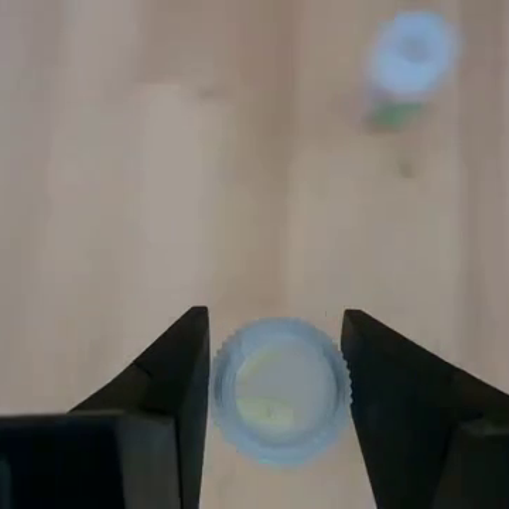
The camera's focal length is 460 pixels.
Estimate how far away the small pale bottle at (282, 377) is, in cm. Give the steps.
Physical size ~ 3.2 cm
Edge pixels: (282, 318), (282, 464)
Size in the image = 464 - 318 = 146 px
Depth = focal length * physical size / size in the image = 460 * 3.2 / 146 = 10.1 cm
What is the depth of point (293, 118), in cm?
26.7
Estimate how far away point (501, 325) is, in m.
0.25
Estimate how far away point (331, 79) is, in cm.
26.9
